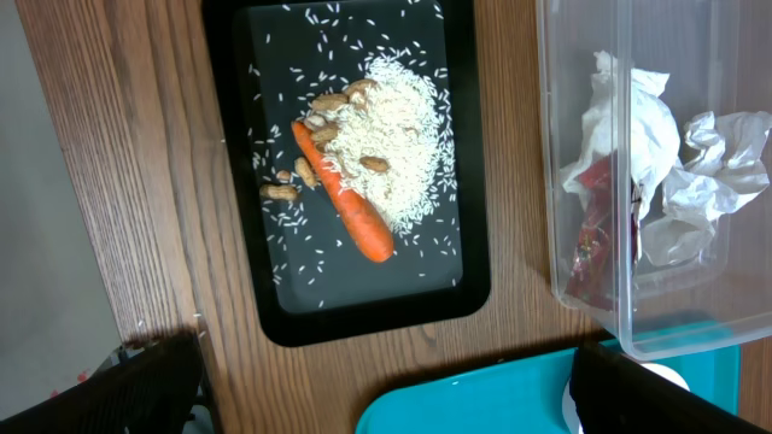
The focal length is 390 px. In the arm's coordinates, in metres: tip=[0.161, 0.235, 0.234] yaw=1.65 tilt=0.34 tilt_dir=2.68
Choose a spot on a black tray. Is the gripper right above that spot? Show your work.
Black tray: at (366, 297)
Where the gripper would land: (334, 212)
Offset right in the picture: about 0.027 m
Offset up in the picture: about -0.077 m
Picture right, in the arm's axes = (cos(yaw), sin(yaw)) = (cos(1.65), sin(1.65)) = (-0.079, 0.997)
Picture up, in the arm's axes = (-sin(yaw), cos(yaw)) = (-0.997, -0.079)
Move = offset right * picture right + offset up * picture up = 0.027 * (-0.079, 0.997) + (-0.077) * (-0.997, -0.079) = (0.075, 0.033) m
Goal = tip + move = (0.161, 0.235) + (0.075, 0.033) = (0.236, 0.268) m
Distance to move = sqrt(0.075^2 + 0.033^2) = 0.082 m
Lined up (within 0.02 m)? 0.082 >= 0.02, so no
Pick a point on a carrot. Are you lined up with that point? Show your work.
Carrot: at (368, 230)
Where the gripper would land: (334, 212)
Offset right in the picture: about 0.026 m
Offset up in the picture: about -0.013 m
Picture right, in the arm's axes = (cos(yaw), sin(yaw)) = (cos(1.65), sin(1.65)) = (-0.079, 0.997)
Picture up, in the arm's axes = (-sin(yaw), cos(yaw)) = (-0.997, -0.079)
Move = offset right * picture right + offset up * picture up = 0.026 * (-0.079, 0.997) + (-0.013) * (-0.997, -0.079) = (0.011, 0.027) m
Goal = tip + move = (0.161, 0.235) + (0.011, 0.027) = (0.172, 0.262) m
Distance to move = sqrt(0.011^2 + 0.027^2) = 0.029 m
Lined up (within 0.02 m)? 0.029 >= 0.02, so no
